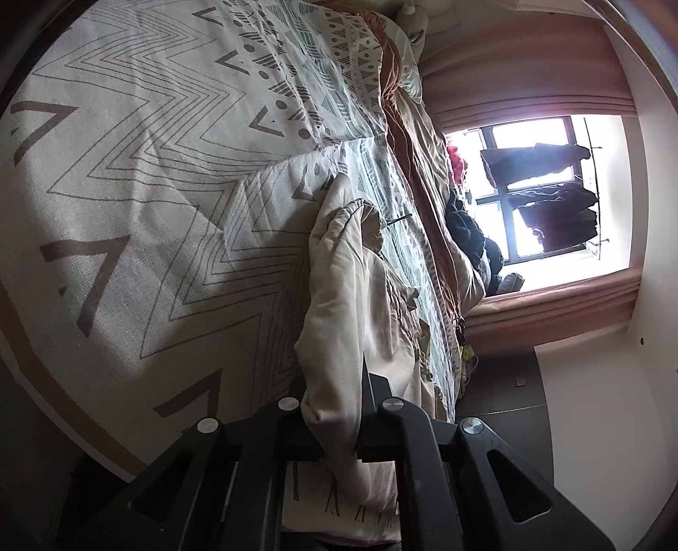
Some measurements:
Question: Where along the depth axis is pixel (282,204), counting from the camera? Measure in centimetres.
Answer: 18.9 centimetres.

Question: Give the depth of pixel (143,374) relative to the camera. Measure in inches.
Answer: 3.2 inches.

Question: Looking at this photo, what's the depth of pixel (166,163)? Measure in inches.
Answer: 4.2 inches.

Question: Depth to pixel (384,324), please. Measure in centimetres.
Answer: 24.3 centimetres.

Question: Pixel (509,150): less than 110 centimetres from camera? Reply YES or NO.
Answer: NO.

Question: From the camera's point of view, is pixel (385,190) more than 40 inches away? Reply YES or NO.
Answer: NO.

